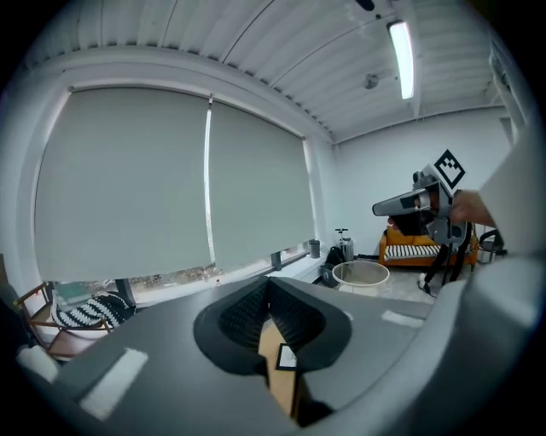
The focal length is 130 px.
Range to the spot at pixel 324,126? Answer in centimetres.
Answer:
227.9
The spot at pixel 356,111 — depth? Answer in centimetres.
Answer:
173.9
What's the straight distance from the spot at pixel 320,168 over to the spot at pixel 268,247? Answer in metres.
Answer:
1.667
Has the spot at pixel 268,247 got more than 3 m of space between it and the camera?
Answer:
no
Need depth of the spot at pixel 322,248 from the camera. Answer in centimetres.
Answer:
215.0
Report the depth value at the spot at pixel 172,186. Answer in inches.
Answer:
36.1
